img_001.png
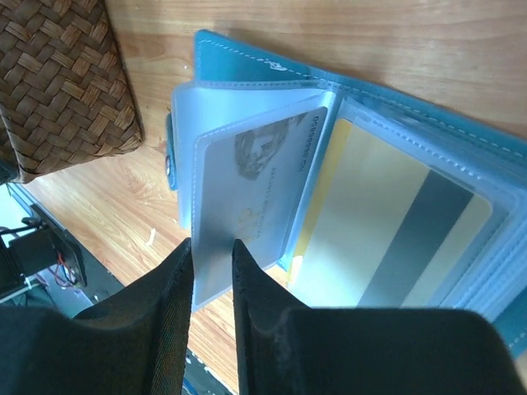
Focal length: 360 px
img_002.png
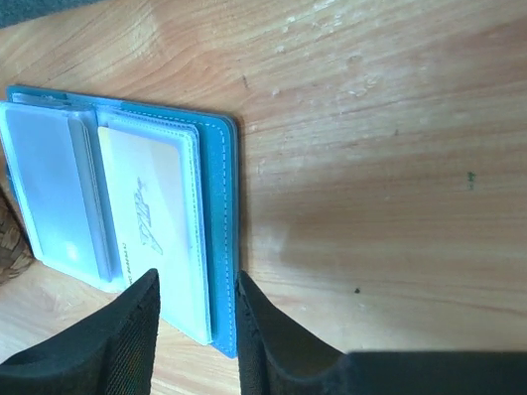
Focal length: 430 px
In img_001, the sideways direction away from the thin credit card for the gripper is left.
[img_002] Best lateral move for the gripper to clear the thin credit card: right.
